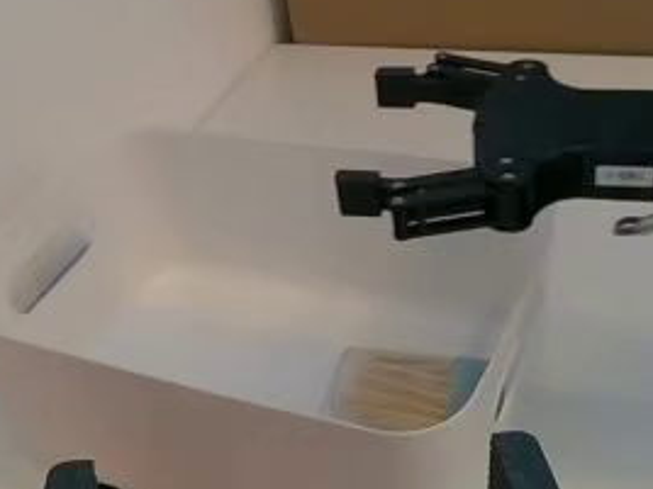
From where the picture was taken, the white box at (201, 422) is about 43.9 centimetres away.
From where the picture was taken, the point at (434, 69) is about 43.9 centimetres away.
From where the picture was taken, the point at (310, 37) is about 96.2 centimetres away.
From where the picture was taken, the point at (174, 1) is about 80.1 centimetres away.
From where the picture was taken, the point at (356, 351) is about 53.2 centimetres away.
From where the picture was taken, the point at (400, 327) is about 59.8 centimetres away.
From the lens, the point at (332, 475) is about 42.3 centimetres away.
